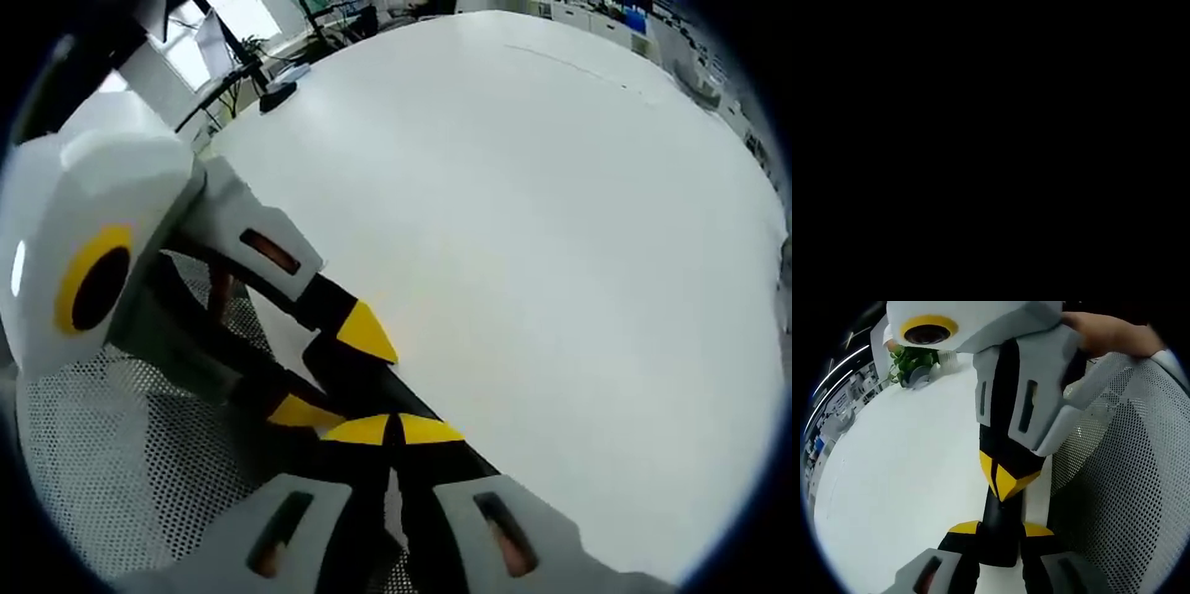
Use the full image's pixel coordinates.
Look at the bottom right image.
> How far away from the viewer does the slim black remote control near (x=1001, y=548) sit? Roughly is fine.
It's roughly 0.09 m from the lens.
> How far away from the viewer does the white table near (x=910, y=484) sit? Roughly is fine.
It's roughly 0.14 m from the lens.
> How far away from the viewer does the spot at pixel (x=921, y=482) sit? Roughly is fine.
It's roughly 0.15 m from the lens.
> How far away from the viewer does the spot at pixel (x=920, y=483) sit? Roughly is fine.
It's roughly 0.15 m from the lens.
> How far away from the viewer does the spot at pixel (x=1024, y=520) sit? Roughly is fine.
It's roughly 0.12 m from the lens.
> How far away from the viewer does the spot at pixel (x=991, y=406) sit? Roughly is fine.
It's roughly 0.08 m from the lens.
